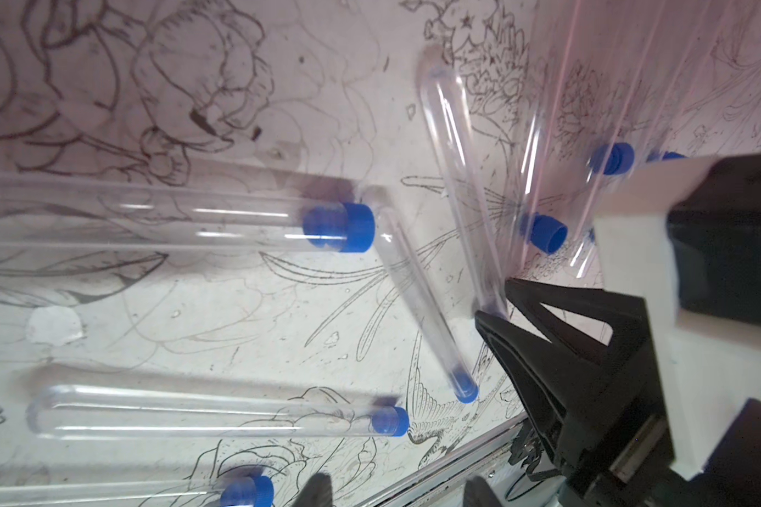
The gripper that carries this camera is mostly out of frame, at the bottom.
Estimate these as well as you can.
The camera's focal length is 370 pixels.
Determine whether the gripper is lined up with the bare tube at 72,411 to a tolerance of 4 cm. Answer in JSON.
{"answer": false}
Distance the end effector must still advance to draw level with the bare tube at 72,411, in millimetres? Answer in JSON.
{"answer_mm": 20}
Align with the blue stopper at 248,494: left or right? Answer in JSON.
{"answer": "left"}
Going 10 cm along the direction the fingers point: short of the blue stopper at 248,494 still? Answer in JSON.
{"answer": false}
